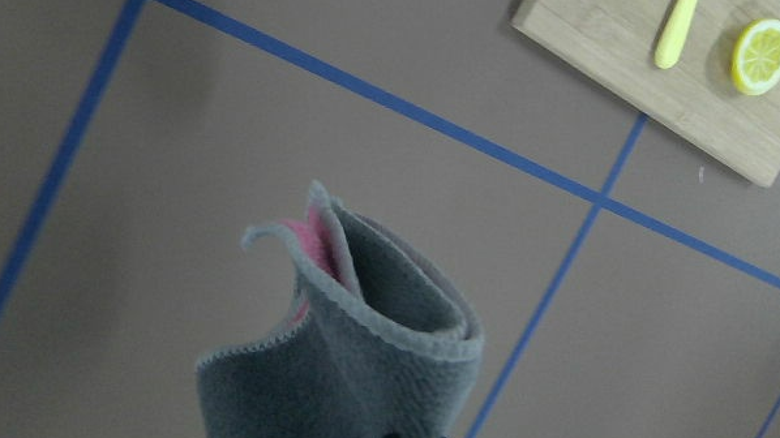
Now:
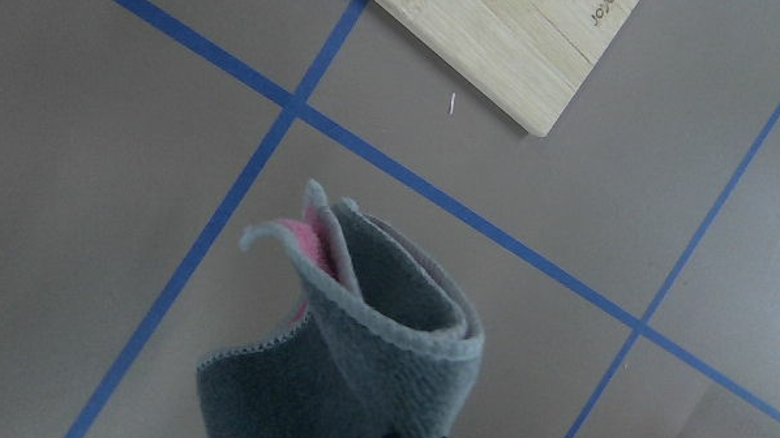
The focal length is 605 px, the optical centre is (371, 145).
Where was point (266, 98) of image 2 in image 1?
[585, 199]
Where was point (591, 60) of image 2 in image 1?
out of view
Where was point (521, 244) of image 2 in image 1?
[747, 263]
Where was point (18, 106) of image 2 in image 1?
[446, 237]
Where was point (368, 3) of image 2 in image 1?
[648, 120]
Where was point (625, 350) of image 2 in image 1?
out of view
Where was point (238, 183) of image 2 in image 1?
[567, 259]
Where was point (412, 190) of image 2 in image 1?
[675, 241]
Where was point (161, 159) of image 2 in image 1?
[523, 253]
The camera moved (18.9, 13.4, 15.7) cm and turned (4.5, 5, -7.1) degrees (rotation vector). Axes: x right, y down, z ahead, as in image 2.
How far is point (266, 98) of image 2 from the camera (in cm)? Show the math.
In image 1: (585, 199)
Lens distortion: small
Corrected for the turn = (585, 199) rotated by (-4.5, -5, 7.1) degrees = (518, 268)
Disparity in x = 518 - 266 = 252 px
Pixels from centre = 518 - 371 = 147 px
Depth = (focal length · move right - pixels from centre · move ahead) / disparity = (605 · 18.9 - 147 · 15.7) / 252 = (11434.5 - 2307.9) / 252 = 9126.6 / 252 = 36.2 cm
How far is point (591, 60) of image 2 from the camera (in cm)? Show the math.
In image 1: out of view, so can't triangulate
Depth by eye ≈ 43.6 cm
